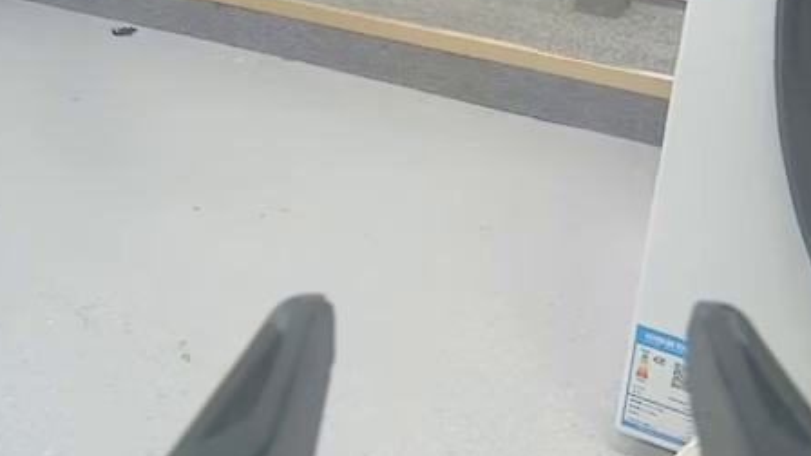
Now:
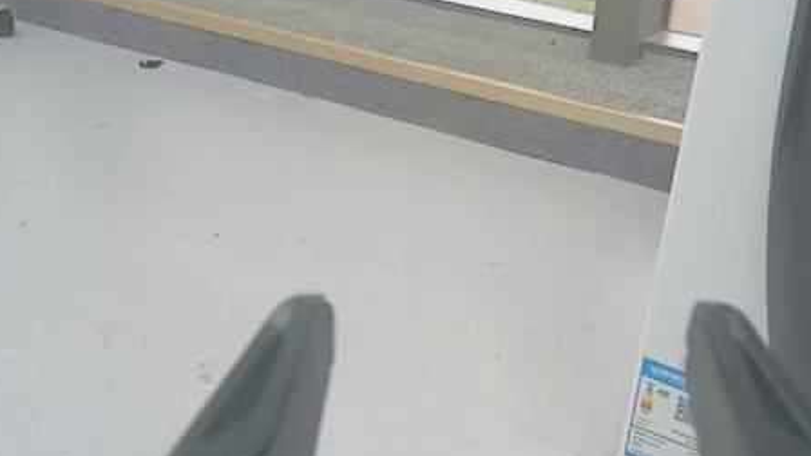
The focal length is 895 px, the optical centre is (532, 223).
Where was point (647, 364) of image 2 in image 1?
[642, 331]
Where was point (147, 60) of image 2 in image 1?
[120, 28]
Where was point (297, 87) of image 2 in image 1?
[277, 51]
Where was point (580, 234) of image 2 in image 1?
[570, 194]
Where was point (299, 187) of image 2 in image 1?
[281, 155]
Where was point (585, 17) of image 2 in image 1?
out of view
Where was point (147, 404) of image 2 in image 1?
[130, 388]
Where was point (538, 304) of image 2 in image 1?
[529, 269]
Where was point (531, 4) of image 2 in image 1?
out of view
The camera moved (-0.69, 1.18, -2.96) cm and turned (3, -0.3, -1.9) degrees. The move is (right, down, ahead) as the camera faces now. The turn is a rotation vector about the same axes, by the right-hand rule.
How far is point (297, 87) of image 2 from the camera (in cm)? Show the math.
Match in image 1: (277, 51)
Lens distortion: small
Without the rotation = (277, 51) rotated by (-3, 0.3, 1.9) degrees = (289, 91)
Disparity in x = 289 - 297 = -8 px, too small to triangulate
Estimated depth ≈ 171.7 cm
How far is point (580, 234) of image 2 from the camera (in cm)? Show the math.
Match in image 1: (570, 194)
Lens distortion: small
Without the rotation = (570, 194) rotated by (-3, 0.3, 1.9) degrees = (575, 242)
Disparity in y = 242 - 234 = 8 px, too small to triangulate
Estimated depth ≈ 128.1 cm
